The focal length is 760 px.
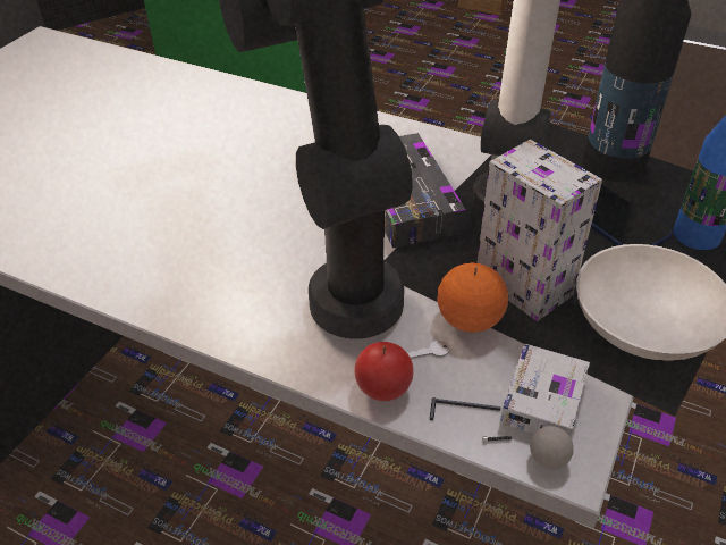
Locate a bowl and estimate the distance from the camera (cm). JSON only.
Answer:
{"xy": [653, 301], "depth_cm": 89.2}

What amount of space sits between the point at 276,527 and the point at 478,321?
3.158 ft

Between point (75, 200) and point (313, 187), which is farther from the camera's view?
point (75, 200)

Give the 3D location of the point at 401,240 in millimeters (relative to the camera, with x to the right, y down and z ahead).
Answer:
(49, -41, 967)

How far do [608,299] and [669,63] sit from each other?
1.032 feet

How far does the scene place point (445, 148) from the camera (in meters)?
1.136

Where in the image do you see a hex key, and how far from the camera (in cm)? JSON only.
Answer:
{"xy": [458, 403], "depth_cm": 79.0}

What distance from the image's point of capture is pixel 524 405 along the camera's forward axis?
2.483 ft

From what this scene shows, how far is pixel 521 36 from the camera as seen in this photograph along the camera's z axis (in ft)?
2.809

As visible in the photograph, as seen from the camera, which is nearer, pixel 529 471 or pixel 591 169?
pixel 529 471

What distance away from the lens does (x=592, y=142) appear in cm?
106.1

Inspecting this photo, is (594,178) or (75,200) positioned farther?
(75,200)

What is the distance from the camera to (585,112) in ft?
9.047

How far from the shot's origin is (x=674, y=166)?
3.589 feet

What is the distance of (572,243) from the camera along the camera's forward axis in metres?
0.824

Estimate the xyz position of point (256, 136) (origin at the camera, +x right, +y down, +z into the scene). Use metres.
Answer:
(-0.164, -0.209, 1.165)

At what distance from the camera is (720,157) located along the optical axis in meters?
0.874

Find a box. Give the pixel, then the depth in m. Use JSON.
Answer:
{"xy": [537, 225], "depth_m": 0.801}

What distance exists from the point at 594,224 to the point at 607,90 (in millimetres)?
179

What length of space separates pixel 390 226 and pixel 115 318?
0.353m
